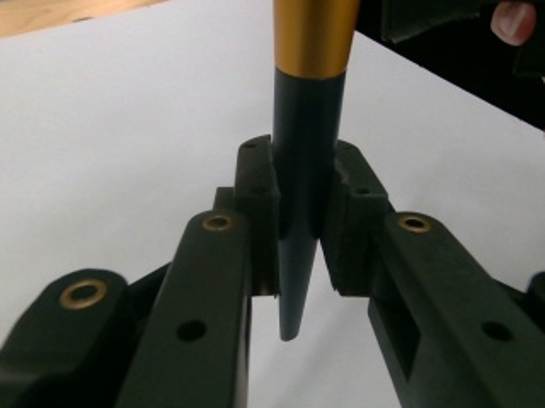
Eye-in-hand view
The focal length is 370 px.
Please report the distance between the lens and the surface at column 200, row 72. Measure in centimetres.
33.5 cm

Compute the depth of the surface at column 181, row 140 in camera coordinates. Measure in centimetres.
27.4 cm

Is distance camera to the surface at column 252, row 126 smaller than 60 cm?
yes

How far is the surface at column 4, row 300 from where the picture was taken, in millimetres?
177 mm

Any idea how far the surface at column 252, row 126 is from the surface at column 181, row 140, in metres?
0.060 m

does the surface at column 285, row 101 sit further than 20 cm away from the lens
no

